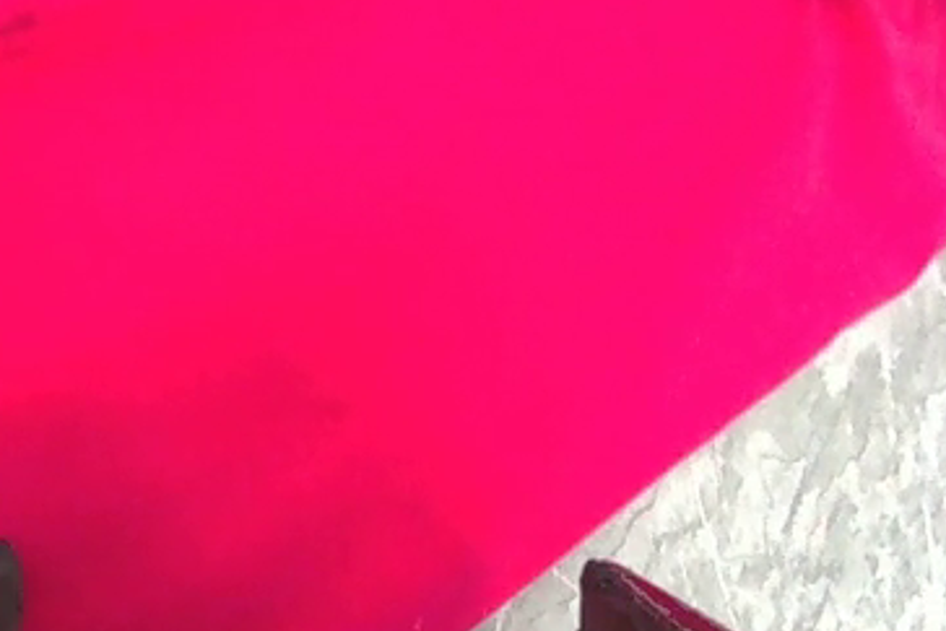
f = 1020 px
### Would the gripper still be short of the cloth seen at (263, 224) after advancing 4 centimetres in the direction it points?
Yes

